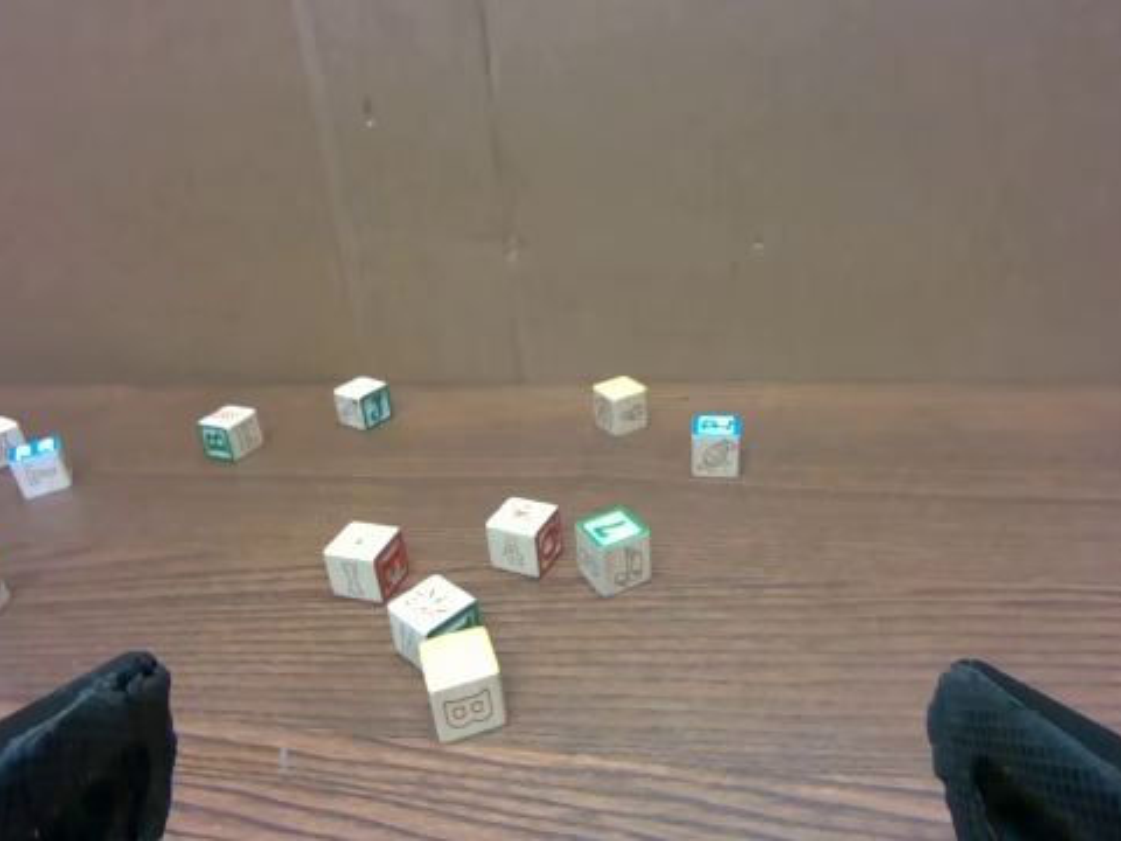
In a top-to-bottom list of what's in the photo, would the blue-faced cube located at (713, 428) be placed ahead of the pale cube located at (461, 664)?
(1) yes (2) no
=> 1
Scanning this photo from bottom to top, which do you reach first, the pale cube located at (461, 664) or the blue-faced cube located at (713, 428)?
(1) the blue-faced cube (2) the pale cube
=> 2
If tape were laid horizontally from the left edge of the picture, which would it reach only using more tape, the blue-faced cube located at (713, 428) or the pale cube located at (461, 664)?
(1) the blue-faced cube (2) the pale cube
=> 1
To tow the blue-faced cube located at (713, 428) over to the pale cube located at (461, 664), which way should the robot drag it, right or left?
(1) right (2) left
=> 2
